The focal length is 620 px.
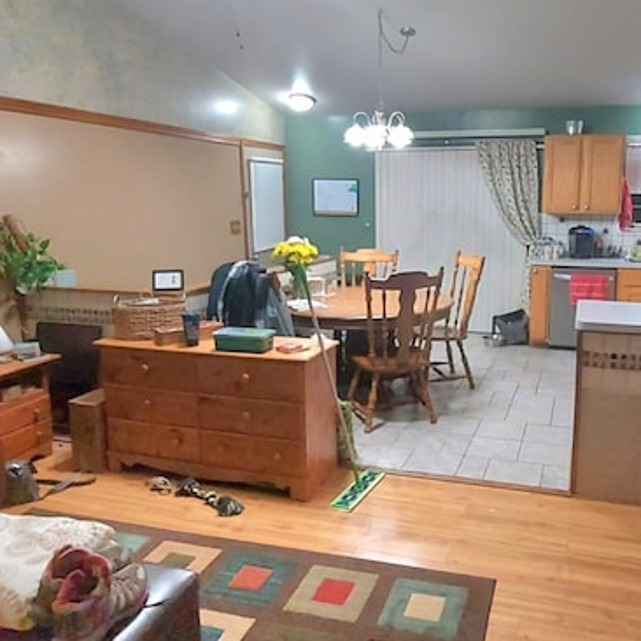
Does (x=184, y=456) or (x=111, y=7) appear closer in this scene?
(x=184, y=456)

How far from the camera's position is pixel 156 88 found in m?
5.10

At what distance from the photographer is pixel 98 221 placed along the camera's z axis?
15.4 ft

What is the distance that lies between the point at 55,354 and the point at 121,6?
2.61 metres

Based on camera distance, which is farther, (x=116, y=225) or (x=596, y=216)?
(x=596, y=216)

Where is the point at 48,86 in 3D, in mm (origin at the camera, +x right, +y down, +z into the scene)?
(-1718, -1520, 4245)

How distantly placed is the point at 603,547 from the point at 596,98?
14.4 ft

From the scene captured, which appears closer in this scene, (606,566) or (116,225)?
(606,566)

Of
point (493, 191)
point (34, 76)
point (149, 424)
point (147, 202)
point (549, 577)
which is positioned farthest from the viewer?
point (493, 191)

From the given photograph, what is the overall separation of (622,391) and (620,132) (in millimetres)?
3787

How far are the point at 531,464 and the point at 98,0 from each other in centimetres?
425

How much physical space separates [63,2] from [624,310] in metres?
4.03

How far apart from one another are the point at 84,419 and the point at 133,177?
220 cm

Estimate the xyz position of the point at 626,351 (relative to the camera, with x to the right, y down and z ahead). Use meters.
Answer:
(1.39, 0.14, 2.63)

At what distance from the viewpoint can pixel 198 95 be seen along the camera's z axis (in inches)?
218

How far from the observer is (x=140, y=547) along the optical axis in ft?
8.94

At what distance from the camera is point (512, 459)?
328 centimetres

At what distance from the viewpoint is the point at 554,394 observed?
169 inches

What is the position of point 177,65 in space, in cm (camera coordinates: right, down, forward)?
(-115, -213, 530)

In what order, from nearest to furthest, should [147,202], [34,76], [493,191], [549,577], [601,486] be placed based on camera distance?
[549,577] < [601,486] < [34,76] < [147,202] < [493,191]

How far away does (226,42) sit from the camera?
202 inches

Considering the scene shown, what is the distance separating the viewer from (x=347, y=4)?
4.21 m

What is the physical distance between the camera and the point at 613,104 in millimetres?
5374
